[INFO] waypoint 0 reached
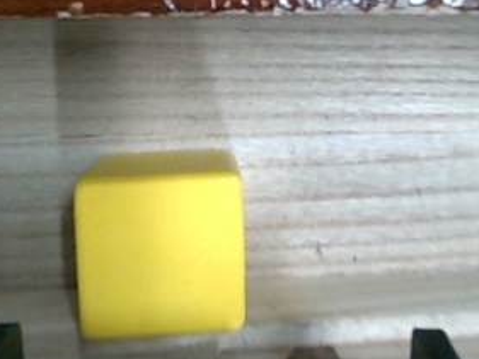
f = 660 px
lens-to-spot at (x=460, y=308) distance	226 millimeters
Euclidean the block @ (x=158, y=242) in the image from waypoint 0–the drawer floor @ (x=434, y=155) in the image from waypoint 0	114 millimeters
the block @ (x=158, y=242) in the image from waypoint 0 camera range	198 millimeters
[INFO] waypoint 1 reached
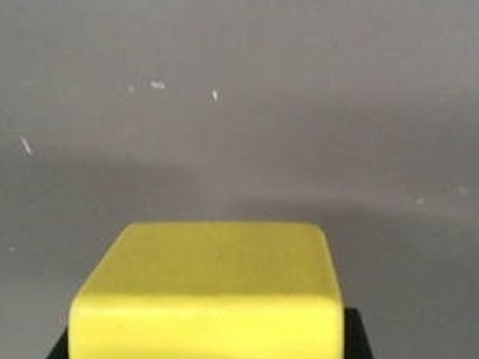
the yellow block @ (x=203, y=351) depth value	124 millimeters
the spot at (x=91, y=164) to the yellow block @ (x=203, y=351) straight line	137 millimeters
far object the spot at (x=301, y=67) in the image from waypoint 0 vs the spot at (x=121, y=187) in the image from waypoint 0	the spot at (x=301, y=67) in the image from waypoint 0
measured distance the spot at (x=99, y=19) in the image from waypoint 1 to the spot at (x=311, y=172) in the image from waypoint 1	93 millimeters
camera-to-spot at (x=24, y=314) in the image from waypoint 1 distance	269 millimeters
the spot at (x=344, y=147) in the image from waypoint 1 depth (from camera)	236 millimeters
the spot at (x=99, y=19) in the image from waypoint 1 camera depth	230 millimeters
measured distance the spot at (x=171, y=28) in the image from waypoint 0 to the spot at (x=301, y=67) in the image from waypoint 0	49 millimeters
